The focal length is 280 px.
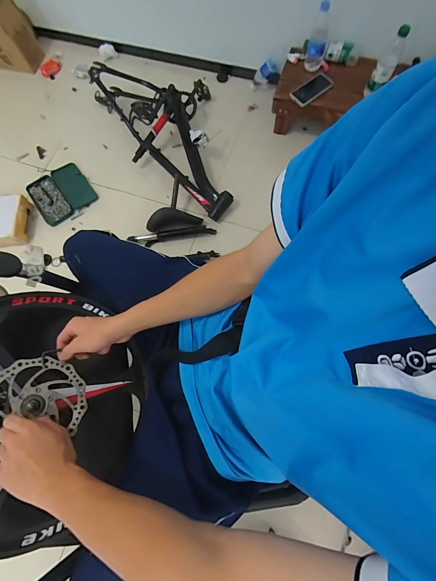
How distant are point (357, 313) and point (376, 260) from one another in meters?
0.050

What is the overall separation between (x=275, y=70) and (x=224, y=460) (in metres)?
1.537

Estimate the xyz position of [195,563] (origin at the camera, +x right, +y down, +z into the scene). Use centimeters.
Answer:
(-1.9, 23.8, 24.3)

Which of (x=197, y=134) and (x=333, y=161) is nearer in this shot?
(x=333, y=161)

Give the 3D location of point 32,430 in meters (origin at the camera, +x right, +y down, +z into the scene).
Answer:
(-0.261, 0.197, 0.394)

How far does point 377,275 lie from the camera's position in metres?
0.221

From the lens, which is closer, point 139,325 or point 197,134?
point 139,325

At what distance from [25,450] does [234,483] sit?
301mm

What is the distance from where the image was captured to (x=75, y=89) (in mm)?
1390

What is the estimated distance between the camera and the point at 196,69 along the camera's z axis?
1402 mm

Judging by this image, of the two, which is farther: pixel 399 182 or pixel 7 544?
pixel 7 544

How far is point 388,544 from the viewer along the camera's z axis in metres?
0.196

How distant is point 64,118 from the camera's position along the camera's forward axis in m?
1.358

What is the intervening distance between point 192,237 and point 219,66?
911 millimetres

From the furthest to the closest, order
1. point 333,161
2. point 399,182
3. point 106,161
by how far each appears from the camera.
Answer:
point 106,161 → point 333,161 → point 399,182

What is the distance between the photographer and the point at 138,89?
122.4cm

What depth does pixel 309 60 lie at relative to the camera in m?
1.131

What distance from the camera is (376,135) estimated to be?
7.99 inches

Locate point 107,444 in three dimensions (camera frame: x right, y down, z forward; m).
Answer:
(-0.206, 0.288, 0.524)

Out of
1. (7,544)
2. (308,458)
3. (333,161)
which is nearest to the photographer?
(333,161)

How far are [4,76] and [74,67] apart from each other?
0.357 metres

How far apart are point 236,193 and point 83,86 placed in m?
0.962

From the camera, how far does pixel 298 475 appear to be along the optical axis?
293mm
